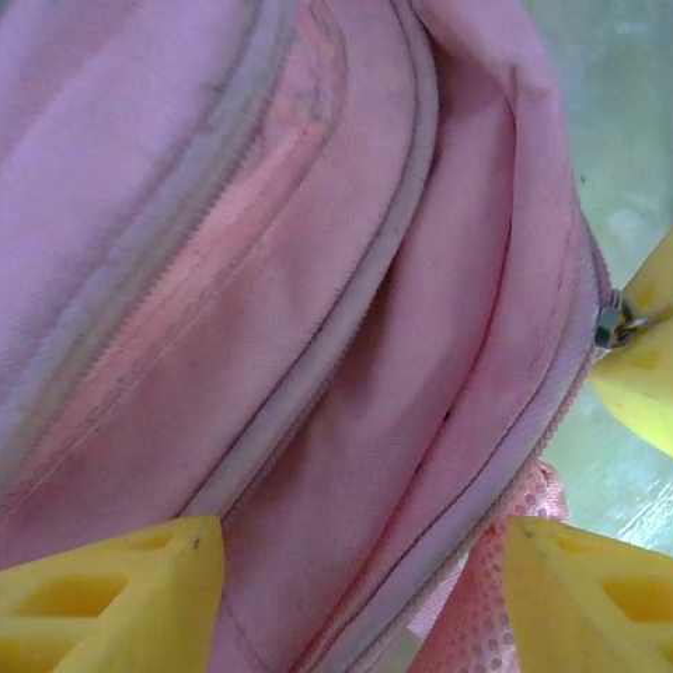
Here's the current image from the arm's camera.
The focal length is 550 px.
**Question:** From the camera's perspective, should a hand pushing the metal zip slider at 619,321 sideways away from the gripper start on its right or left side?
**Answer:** left

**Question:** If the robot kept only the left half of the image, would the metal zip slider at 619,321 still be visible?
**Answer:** no

